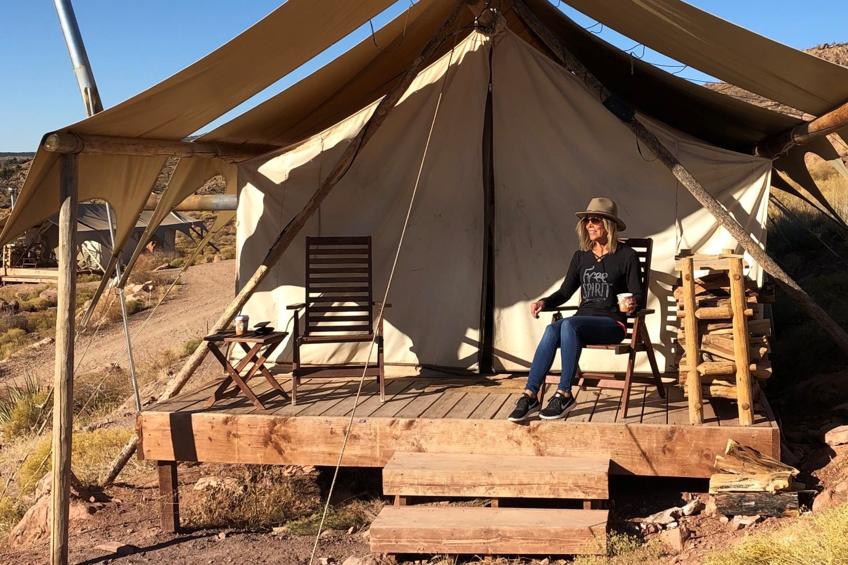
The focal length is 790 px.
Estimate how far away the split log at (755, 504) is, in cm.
364.1
